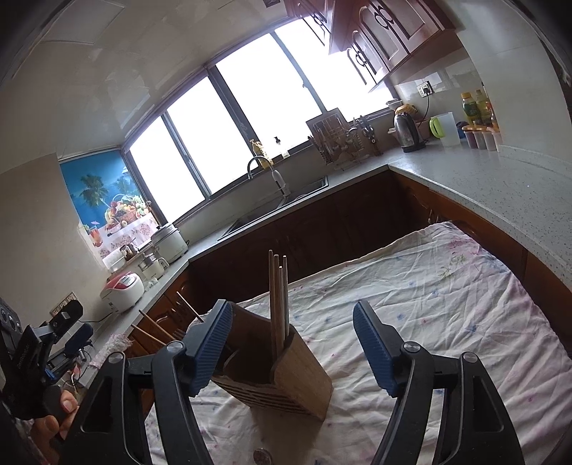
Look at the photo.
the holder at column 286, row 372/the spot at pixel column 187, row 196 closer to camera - The holder at column 286, row 372.
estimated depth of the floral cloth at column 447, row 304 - 1 foot.
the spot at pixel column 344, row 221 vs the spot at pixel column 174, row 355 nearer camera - The spot at pixel column 174, row 355.
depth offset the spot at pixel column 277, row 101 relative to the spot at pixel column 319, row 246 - 1 foot.
